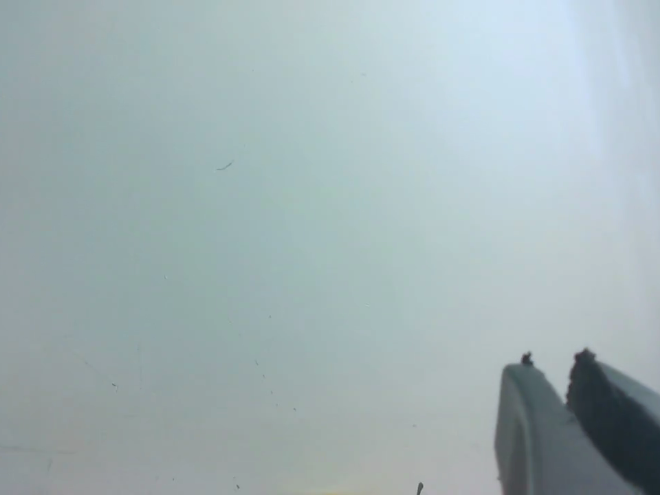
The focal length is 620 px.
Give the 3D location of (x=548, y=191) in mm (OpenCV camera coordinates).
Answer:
(173, -44, 509)

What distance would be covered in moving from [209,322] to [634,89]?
0.394m

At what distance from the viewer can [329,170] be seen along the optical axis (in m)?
0.451

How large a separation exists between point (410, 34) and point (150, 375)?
1.015 feet

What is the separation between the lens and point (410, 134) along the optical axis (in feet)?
1.548

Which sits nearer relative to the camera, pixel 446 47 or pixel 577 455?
pixel 577 455

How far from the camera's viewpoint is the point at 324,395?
450mm

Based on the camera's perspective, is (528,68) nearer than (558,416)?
No

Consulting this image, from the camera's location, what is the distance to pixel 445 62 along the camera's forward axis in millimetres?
481

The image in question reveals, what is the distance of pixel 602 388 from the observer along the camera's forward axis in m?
0.109

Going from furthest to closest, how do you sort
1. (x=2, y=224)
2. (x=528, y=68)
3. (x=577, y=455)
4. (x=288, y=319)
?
(x=528, y=68) > (x=288, y=319) > (x=2, y=224) > (x=577, y=455)

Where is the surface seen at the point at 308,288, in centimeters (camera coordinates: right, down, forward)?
(-1.6, 2.9, 44.6)

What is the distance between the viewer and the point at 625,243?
53.0 cm

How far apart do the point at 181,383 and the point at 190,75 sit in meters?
0.209

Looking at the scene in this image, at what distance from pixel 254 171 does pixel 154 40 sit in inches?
4.30

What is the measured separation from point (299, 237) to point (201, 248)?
0.231 feet

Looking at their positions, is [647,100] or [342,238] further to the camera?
[647,100]

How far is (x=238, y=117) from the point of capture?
430 millimetres

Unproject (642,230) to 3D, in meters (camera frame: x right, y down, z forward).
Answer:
(0.258, -0.014, 0.535)

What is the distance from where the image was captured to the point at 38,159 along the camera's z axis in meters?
0.392

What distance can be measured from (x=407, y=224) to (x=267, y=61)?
0.155 m

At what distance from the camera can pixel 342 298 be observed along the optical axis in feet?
1.491

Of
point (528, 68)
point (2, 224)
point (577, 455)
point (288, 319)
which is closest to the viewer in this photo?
point (577, 455)
